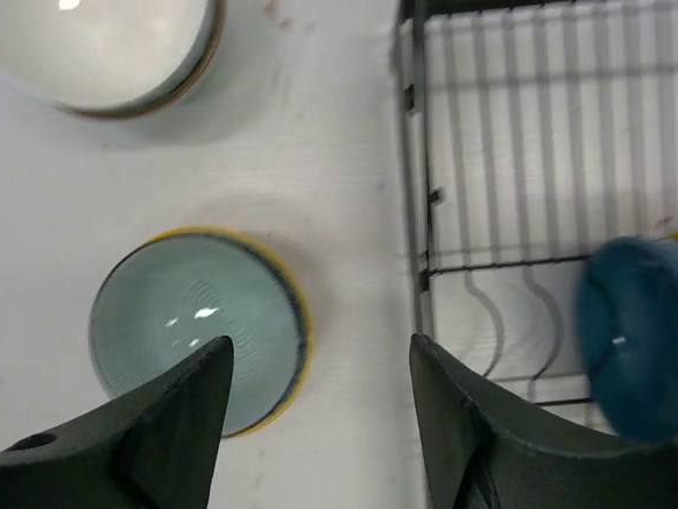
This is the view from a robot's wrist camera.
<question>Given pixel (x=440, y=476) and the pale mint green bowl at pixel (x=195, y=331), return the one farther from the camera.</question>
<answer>The pale mint green bowl at pixel (x=195, y=331).</answer>
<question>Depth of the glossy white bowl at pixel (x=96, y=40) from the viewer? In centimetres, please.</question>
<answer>29.2 centimetres.</answer>
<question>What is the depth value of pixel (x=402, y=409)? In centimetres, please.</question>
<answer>30.6 centimetres.</answer>
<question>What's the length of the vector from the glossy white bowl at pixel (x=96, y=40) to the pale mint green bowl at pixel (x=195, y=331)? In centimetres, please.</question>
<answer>19.7 centimetres.</answer>
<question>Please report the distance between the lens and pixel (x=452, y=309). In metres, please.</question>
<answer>0.297 metres.</answer>
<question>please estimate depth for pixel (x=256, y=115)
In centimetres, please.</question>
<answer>29.3 centimetres.</answer>
